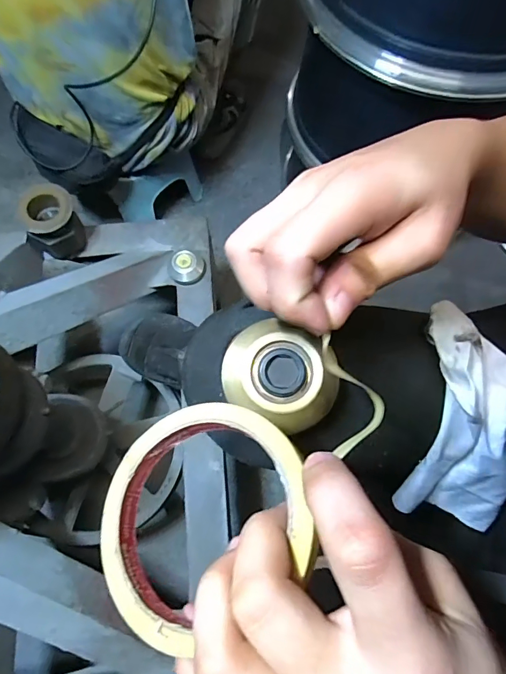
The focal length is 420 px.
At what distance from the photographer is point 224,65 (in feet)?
2.630

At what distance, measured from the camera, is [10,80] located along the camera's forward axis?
0.677m

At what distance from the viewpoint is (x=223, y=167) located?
1.077 metres

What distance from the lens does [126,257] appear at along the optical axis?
712mm

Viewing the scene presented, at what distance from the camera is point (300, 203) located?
18.2 cm

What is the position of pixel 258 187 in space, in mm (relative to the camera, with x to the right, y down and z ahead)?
(15, -400, 1120)

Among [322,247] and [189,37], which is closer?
[322,247]

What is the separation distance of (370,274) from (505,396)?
20.0 centimetres

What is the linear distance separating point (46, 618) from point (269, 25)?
4.557 feet

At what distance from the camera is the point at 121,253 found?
2.378 ft

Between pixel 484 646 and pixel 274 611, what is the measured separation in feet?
0.245

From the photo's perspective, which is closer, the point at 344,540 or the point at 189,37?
the point at 344,540

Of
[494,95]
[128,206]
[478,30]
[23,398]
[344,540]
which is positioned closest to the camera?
[344,540]

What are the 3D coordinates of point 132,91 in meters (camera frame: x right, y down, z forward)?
(-0.194, -0.394, 0.670)

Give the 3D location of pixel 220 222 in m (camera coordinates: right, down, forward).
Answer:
(-0.085, -0.300, 1.090)

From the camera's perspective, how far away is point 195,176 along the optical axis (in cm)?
104.6

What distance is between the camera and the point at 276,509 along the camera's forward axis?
0.538 ft

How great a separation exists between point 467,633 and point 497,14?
618 mm

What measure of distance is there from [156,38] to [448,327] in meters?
0.624

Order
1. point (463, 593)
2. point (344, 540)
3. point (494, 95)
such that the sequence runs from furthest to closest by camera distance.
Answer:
point (494, 95) → point (463, 593) → point (344, 540)

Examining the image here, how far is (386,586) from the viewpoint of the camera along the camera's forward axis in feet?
0.393

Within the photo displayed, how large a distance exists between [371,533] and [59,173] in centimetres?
83.7

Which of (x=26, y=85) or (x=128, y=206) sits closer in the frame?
(x=26, y=85)
